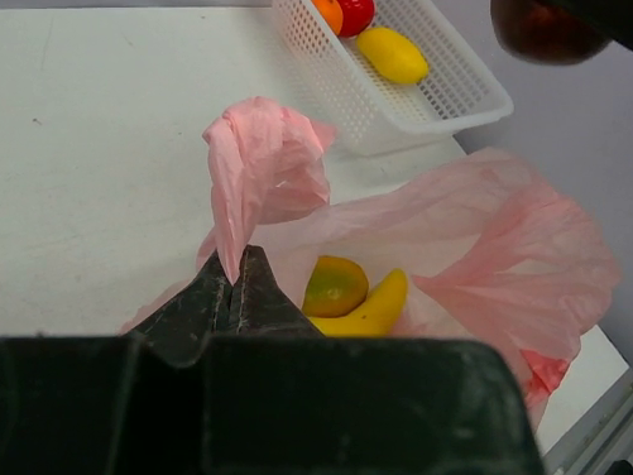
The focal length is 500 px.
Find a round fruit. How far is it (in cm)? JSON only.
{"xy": [354, 0], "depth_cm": 74.6}
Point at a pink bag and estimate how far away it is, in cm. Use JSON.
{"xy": [512, 269], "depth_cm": 34.9}
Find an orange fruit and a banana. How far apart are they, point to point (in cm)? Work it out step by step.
Orange fruit: pixel (337, 284), depth ≈ 45.2 cm
Banana: pixel (372, 320), depth ≈ 42.6 cm
Gap in the image plane ≈ 3.6 cm
Depth gap = 45.2 - 42.6 = 2.6 cm
Total distance = √(gap in the image plane² + depth gap²) = √(3.6² + 2.6²) = 4.4 cm
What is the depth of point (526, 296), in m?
0.341
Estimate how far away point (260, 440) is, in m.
0.031
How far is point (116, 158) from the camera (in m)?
0.519
